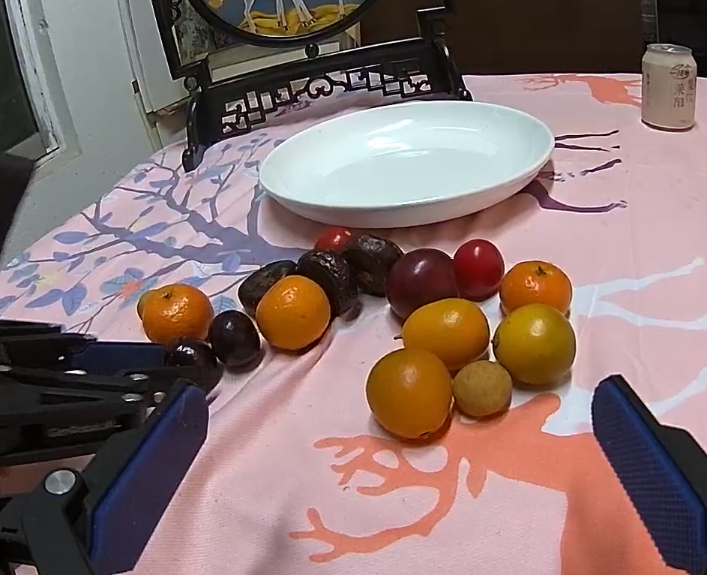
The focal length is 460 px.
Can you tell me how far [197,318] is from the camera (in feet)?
0.865

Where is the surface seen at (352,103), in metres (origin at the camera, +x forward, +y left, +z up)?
(0.639, 0.005, 0.268)

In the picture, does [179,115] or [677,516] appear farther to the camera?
[179,115]

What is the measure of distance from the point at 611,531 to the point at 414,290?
0.486 feet

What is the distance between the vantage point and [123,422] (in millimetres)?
151

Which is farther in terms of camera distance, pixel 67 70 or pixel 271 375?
pixel 67 70

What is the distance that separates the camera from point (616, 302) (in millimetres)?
221

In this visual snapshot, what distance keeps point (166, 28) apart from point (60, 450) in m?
0.600

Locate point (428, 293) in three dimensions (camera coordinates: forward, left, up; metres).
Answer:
(0.231, -0.038, -0.003)

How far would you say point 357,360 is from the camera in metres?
0.235

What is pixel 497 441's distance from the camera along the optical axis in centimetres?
17.9

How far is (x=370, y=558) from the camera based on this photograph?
0.147 m

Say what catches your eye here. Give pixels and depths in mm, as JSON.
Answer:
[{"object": "pink drink can", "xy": [669, 88], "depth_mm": 363}]

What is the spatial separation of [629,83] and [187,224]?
2.030 feet

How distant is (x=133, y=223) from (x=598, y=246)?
0.455 meters

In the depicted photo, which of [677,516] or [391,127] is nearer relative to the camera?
[677,516]

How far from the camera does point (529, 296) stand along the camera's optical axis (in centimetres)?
21.4

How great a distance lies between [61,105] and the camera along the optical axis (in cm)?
115.1
